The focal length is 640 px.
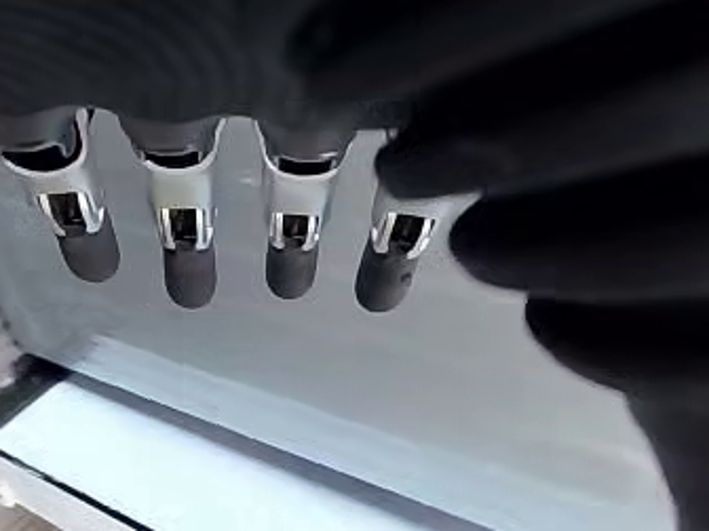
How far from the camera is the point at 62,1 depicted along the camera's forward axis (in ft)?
0.24

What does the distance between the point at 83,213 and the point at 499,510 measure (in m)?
0.49

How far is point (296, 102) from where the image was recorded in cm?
8.5

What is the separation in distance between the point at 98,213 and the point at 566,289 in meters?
0.12

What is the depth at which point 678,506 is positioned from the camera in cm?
8.8

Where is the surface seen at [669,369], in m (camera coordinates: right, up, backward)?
(0.031, -0.011, -0.065)

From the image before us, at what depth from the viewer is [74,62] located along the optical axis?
82mm

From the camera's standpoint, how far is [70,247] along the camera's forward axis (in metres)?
0.17

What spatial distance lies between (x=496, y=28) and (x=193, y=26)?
3.5 centimetres

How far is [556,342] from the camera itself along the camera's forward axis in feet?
0.25

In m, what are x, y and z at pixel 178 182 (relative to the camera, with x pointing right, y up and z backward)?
(-0.041, 0.019, -0.148)

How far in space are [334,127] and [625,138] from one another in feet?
0.13

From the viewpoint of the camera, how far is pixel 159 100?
8.8cm

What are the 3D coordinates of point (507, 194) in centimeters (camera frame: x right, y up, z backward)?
(1.6, 0.7, -7.1)

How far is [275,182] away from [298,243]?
0.03m

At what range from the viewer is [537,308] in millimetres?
78

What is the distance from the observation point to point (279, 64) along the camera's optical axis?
0.08 metres
